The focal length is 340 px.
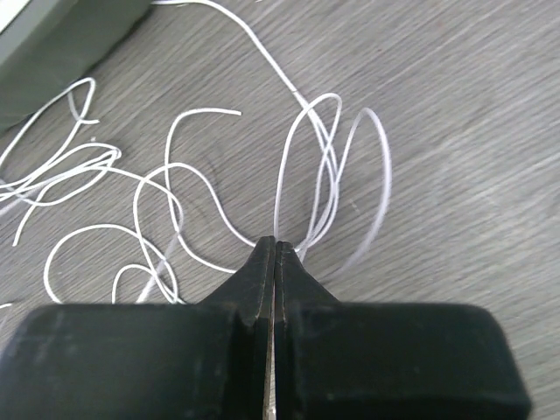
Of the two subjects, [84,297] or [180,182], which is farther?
[84,297]

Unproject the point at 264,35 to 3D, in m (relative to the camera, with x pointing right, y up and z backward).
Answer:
(-0.009, 0.089, -0.175)

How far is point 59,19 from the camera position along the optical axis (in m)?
0.139

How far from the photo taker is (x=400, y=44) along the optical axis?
0.159 meters

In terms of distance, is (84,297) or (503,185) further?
(84,297)

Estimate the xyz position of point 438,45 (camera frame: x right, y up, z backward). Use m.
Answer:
(0.072, 0.075, -0.155)

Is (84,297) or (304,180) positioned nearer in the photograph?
(304,180)

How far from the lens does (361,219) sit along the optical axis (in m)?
0.170

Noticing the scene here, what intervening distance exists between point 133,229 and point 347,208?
0.127 m

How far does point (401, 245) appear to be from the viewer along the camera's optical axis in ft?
0.545

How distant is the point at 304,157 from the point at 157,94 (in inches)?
3.64

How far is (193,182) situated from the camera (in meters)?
0.192

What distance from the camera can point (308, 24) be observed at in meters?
0.169

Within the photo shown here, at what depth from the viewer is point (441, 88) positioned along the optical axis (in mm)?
156

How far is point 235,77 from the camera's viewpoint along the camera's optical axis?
0.593ft

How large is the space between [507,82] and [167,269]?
0.197 meters

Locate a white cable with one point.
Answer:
[276, 210]

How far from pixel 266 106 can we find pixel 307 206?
0.056 metres
